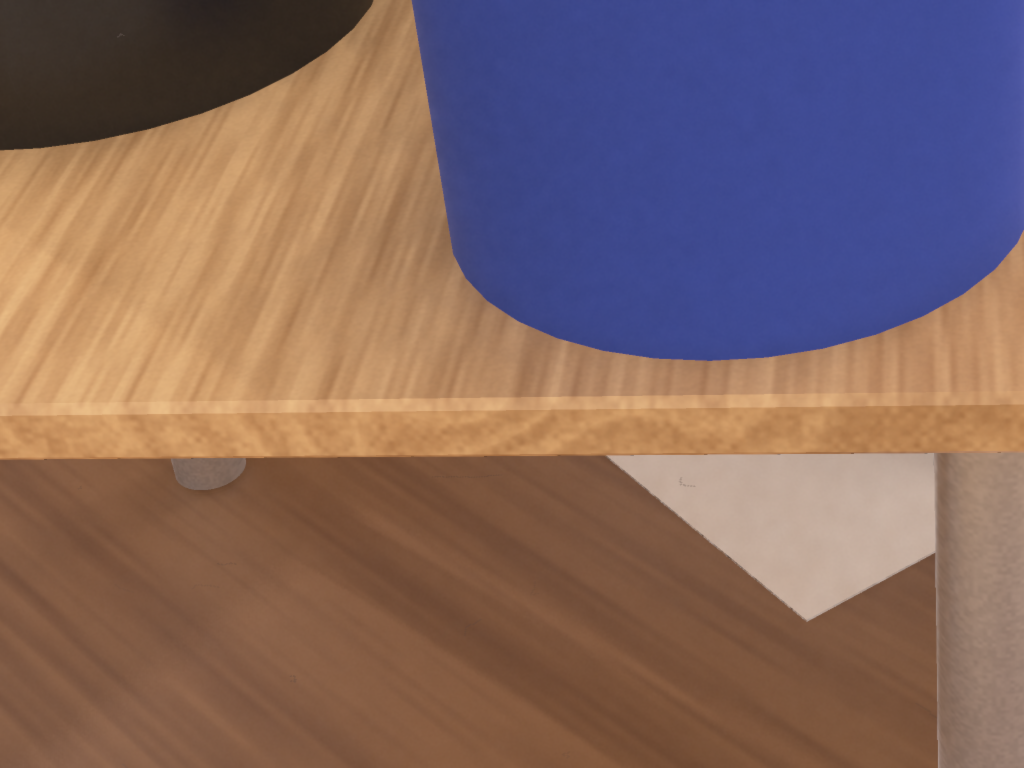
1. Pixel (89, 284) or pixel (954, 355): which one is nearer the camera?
pixel (954, 355)
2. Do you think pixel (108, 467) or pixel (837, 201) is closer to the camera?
pixel (837, 201)
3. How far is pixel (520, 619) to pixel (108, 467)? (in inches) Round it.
4
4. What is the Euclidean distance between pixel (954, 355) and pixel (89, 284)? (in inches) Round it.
4
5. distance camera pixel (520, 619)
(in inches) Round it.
16
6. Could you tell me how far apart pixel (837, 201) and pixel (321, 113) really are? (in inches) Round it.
4
